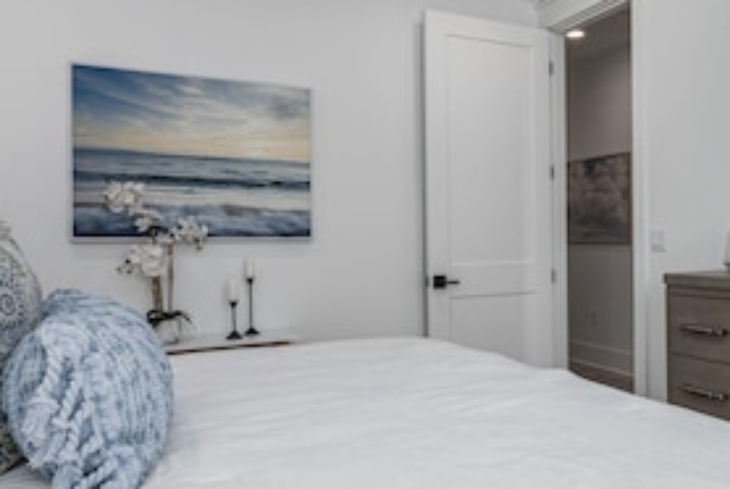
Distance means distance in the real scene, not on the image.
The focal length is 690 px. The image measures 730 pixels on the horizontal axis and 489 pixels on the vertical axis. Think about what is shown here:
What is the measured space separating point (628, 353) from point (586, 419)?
13.4 feet

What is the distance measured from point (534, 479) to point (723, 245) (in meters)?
2.19

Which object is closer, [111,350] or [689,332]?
[111,350]

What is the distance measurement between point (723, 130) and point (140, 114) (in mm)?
2638

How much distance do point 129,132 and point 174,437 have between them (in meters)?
2.35

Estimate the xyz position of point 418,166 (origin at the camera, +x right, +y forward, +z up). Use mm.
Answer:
(336, 3968, 444)

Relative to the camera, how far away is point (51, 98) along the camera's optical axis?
3427mm

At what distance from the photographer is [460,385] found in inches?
65.5

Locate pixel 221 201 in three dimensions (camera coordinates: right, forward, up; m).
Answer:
(-0.63, 3.60, 0.21)

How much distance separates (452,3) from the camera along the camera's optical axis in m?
4.04

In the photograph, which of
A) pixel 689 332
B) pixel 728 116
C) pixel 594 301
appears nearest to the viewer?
pixel 689 332

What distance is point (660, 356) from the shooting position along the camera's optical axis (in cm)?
315

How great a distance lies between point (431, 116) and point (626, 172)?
2093mm

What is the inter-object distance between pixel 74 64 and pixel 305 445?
267 centimetres

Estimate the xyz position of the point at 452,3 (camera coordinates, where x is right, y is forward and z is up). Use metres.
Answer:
(0.54, 4.04, 1.42)

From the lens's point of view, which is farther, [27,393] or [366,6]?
[366,6]

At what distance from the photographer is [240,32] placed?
3.66m

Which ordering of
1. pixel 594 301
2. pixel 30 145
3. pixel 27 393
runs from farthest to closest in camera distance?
pixel 594 301, pixel 30 145, pixel 27 393

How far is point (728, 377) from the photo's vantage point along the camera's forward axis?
213 cm

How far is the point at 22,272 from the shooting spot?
1.38 metres

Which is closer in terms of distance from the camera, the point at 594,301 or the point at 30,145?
the point at 30,145

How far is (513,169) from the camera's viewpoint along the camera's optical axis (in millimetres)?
3975

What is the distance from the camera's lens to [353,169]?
385 centimetres
